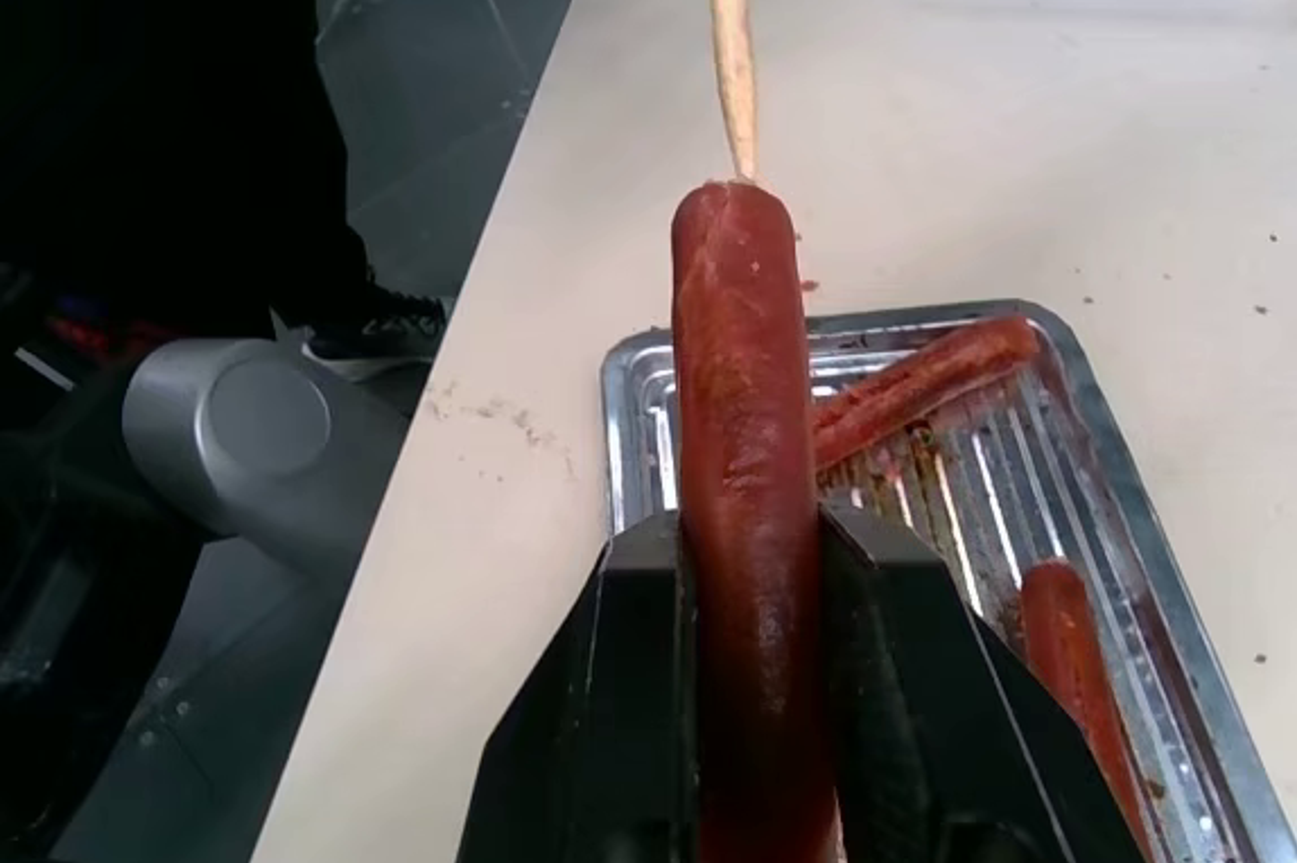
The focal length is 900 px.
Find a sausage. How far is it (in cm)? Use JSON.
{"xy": [981, 353], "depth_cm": 24.1}
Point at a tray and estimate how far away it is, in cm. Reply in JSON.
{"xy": [1017, 477], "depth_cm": 23.5}
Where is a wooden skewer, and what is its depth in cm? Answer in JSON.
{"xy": [726, 48], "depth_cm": 13.2}
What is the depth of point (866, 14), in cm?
35.4
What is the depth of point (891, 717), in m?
0.065
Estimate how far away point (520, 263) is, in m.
0.278
